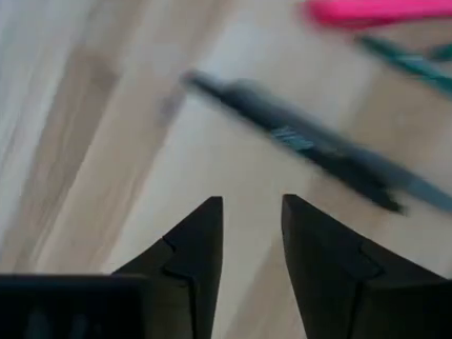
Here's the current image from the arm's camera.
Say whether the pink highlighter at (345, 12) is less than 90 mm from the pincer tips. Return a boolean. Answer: false
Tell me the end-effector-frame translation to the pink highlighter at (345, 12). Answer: 53 mm right, 64 mm up, 95 mm forward
